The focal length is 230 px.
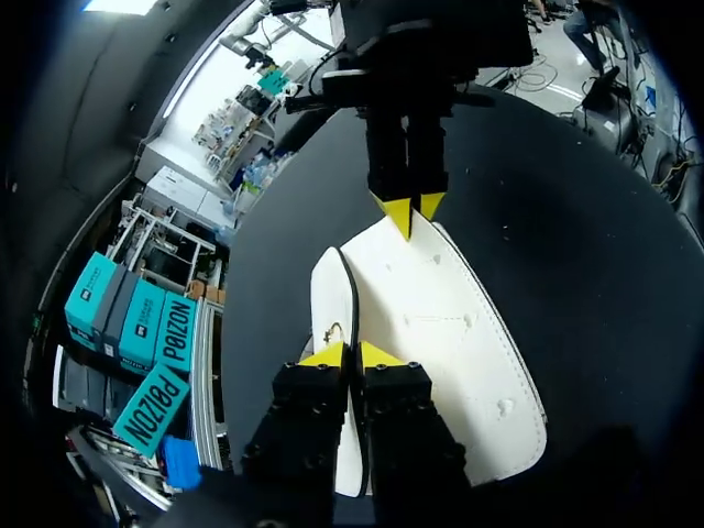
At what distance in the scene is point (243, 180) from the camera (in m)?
3.724

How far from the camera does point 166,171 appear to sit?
10.106ft

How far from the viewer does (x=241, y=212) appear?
150.30 inches

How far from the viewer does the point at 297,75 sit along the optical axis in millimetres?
2972

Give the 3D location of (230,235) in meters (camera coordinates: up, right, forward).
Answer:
(0.397, -1.821, 3.160)

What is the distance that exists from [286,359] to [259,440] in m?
0.246

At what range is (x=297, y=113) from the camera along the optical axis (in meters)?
0.932

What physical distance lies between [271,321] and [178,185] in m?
4.357

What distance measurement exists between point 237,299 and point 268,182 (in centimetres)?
337.0

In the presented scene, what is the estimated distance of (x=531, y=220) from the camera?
14.4cm

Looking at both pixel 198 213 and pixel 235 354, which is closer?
pixel 235 354

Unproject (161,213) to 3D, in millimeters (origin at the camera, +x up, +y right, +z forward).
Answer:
(784, -3085, 2780)

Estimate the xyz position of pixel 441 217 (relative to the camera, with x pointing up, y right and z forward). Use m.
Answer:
(0.043, 0.086, 0.209)

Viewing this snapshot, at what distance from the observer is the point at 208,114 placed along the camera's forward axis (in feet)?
10.411

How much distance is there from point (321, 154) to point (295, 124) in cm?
55.5

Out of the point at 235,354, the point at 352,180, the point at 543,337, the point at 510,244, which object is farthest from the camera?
the point at 235,354

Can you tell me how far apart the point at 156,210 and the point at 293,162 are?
3.730 metres

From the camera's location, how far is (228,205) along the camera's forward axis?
3.768 metres

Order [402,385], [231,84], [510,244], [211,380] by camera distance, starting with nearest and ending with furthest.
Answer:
[402,385]
[510,244]
[211,380]
[231,84]

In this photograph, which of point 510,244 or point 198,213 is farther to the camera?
point 198,213

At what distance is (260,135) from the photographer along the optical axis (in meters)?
3.641

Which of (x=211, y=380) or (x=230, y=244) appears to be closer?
(x=211, y=380)

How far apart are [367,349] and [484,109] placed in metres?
0.302
